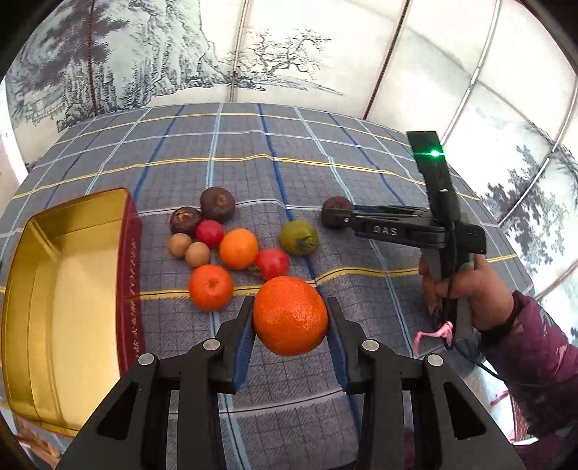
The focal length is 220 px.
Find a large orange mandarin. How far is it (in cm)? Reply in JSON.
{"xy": [289, 312], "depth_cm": 9.4}
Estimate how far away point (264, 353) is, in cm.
16.9
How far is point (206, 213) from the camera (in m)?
0.22
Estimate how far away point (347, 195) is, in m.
0.32
